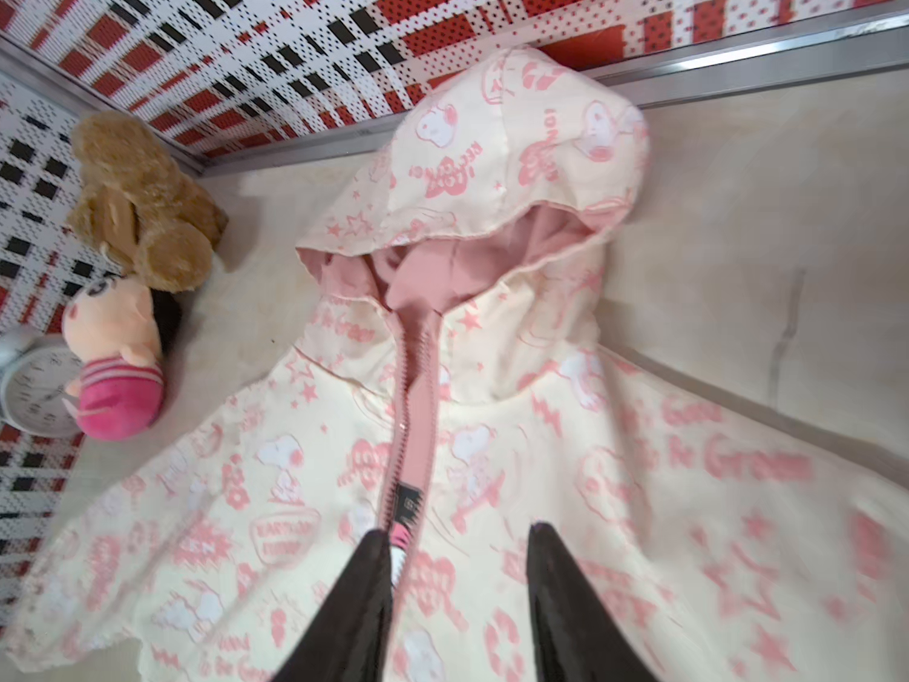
finger-to-jacket near (448, 418) gap - 16.0 centimetres
